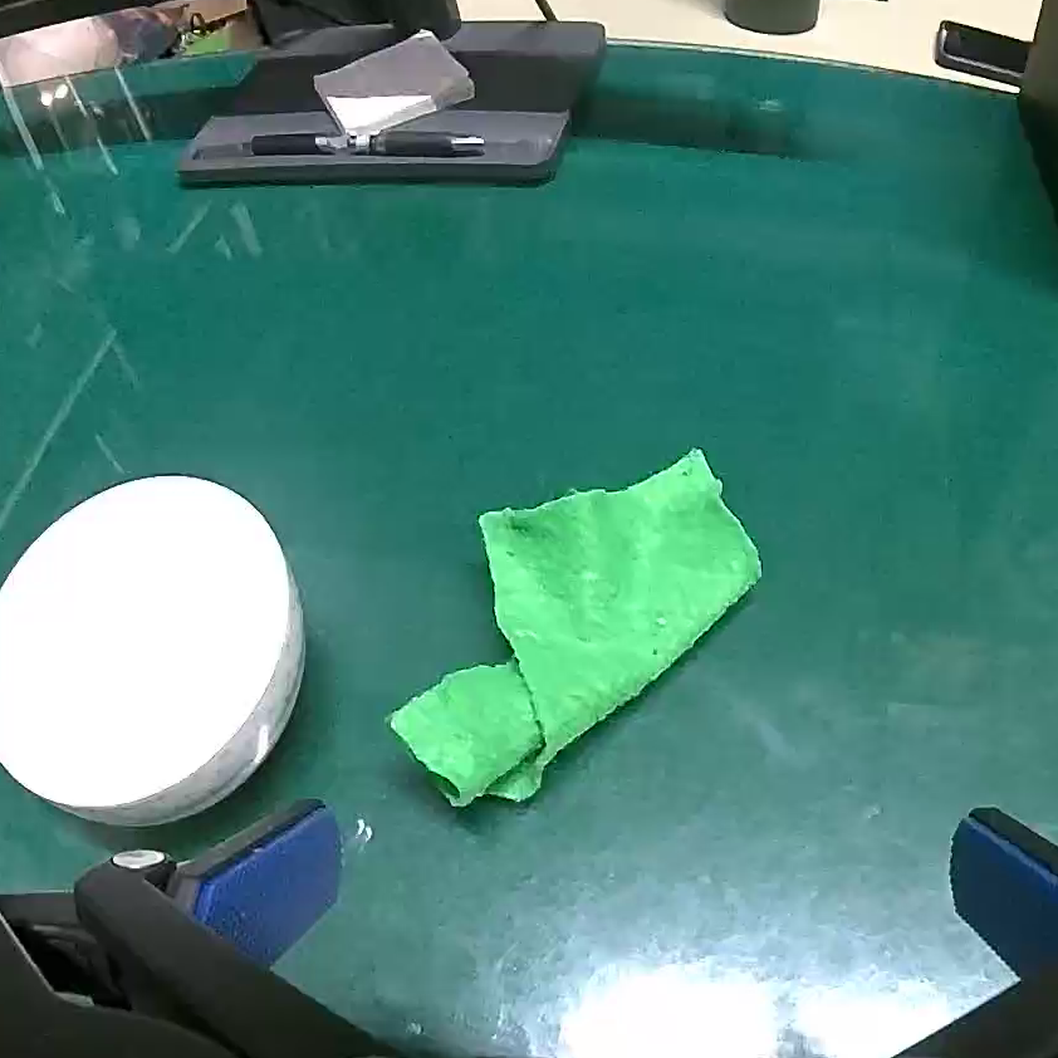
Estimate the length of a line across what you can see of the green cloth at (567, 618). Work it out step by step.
Physical size ≈ 7.5 cm
Edge pixels: (479, 522), (637, 693)
Size in the image = √((637 - 479)² + (693 - 522)²) = 233 px
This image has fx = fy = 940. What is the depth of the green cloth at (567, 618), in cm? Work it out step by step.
Distance = focal length × physical size / size in the image = 940 × 7.5 / 233 = 30.3 cm
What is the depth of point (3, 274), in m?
0.425
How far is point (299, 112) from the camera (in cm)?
45.8
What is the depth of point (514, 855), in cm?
26.7
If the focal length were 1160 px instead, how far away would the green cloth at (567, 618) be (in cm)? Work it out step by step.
Distance = focal length × physical size / size in the image = 1160 × 7.5 / 233 = 37.3 cm
